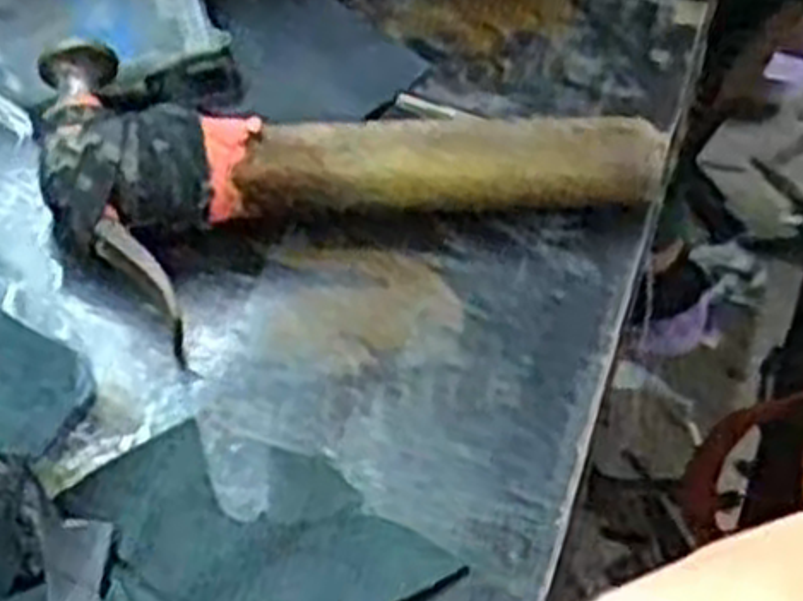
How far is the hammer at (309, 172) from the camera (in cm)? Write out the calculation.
Edge pixels: (41, 113), (656, 197)
Real size across the line of sight: about 22.1 cm
Apparent size = sqrt((656 - 41)^2 + (197 - 113)^2) = 621 px
Focal length: about 1360 px
Depth = focal length * real size / apparent size = 1360 * 22.1 / 621 = 48.4 cm
